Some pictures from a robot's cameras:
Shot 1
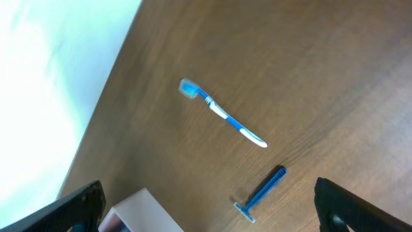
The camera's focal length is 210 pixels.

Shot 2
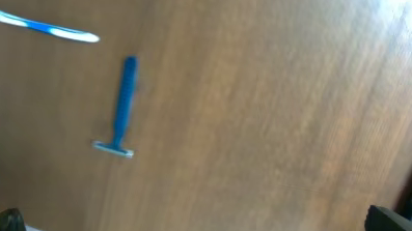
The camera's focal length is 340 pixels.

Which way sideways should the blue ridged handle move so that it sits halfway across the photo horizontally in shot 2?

right

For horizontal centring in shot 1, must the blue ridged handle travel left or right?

left

